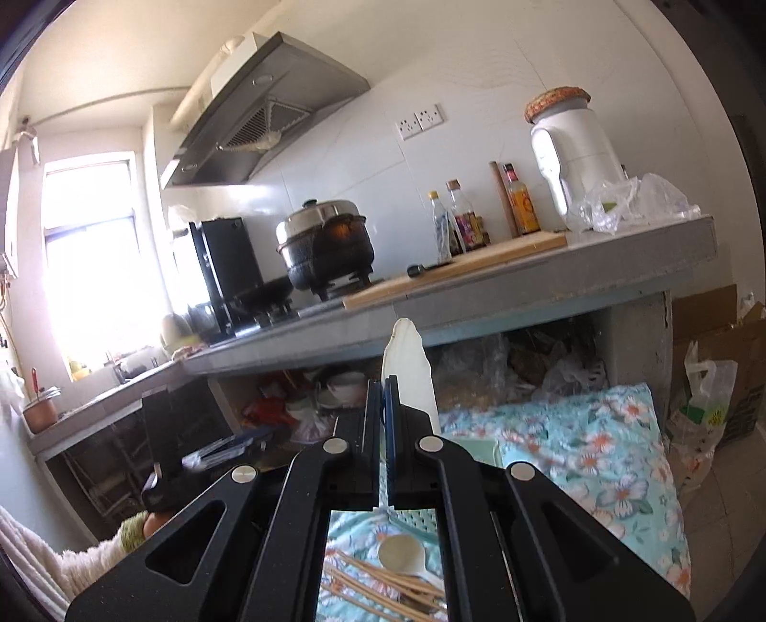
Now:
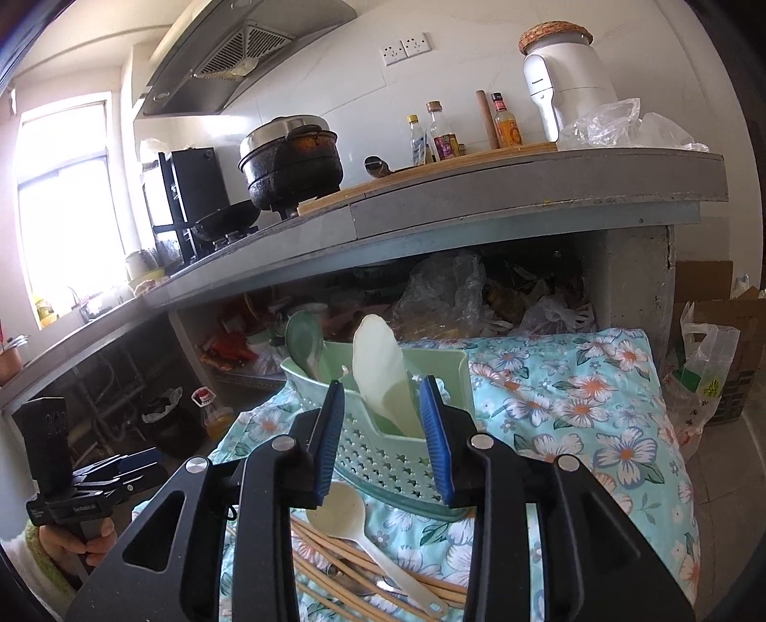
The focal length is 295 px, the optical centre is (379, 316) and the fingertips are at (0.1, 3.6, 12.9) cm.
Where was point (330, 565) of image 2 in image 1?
[400, 594]
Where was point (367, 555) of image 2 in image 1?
[430, 583]
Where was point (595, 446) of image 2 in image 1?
[598, 490]
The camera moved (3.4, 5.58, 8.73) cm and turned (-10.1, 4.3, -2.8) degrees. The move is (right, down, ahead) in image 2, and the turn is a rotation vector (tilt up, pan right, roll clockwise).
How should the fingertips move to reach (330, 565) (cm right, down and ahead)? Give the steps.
In image 1: (400, 594)
Lens distortion: too large to triangulate
Estimated depth ≈ 18.9 cm
Right of the camera ≈ -4.3 cm
Down from the camera ≈ 22.1 cm
From the fingertips = (right, down, depth) − fingertips = (-4.3, 22.1, 18.9) − (0.1, 3.6, 12.9) = (-4.4, 18.5, 6.0) cm
Between the fingers? no
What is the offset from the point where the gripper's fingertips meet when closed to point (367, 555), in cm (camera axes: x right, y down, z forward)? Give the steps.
In image 1: (430, 583)
Lens distortion: too large to triangulate
Estimated depth ≈ 18.9 cm
Right of the camera ≈ -1.0 cm
Down from the camera ≈ 20.4 cm
From the fingertips = (right, down, depth) − fingertips = (-1.0, 20.4, 18.9) − (0.1, 3.6, 12.9) = (-1.1, 16.8, 6.0) cm
Between the fingers? no
